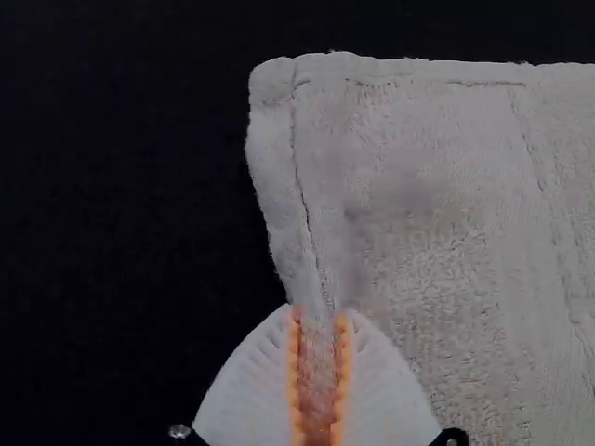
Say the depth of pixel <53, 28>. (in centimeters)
around 16.0 cm
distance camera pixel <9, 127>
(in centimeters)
around 14.2 cm
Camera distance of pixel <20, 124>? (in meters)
around 0.143 m
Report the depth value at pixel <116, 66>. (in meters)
around 0.153 m
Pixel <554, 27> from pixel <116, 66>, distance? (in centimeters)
around 16.9 cm
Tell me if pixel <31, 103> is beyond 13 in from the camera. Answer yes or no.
no
